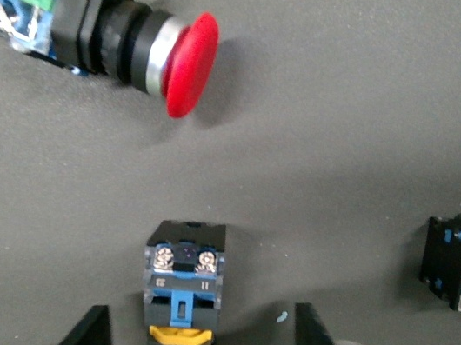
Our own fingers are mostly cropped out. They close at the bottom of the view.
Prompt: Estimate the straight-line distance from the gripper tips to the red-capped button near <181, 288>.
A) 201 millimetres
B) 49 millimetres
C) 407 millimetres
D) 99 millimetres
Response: B)

